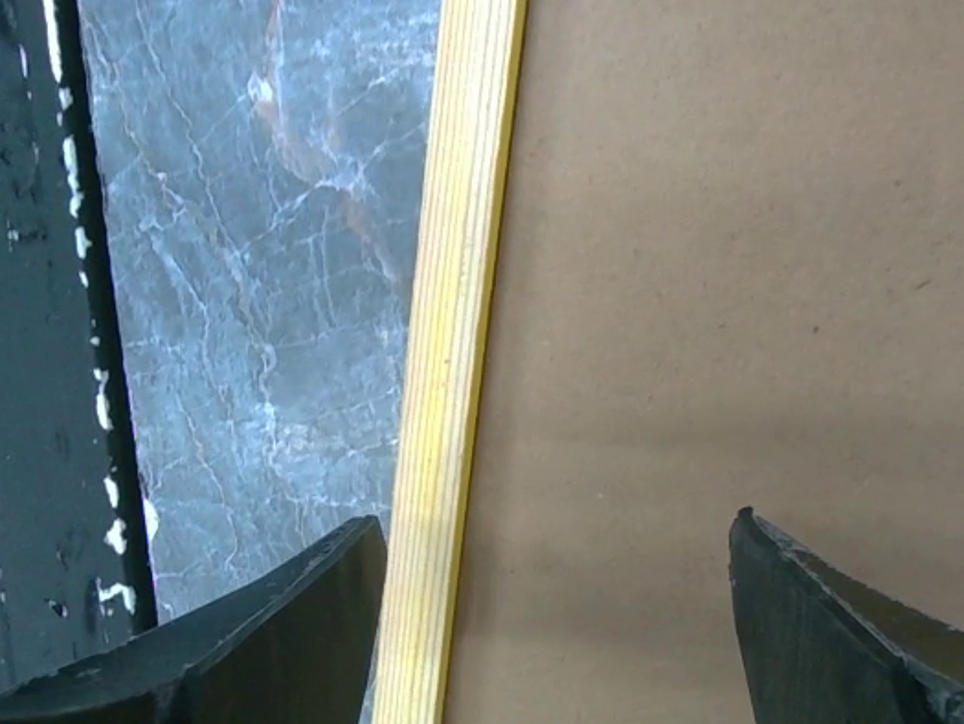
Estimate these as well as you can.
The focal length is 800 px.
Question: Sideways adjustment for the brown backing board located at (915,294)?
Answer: Right 7.3 cm.

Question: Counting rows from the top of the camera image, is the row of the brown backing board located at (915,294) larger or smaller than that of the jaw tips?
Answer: Smaller.

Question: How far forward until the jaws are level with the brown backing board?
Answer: 4.3 cm.

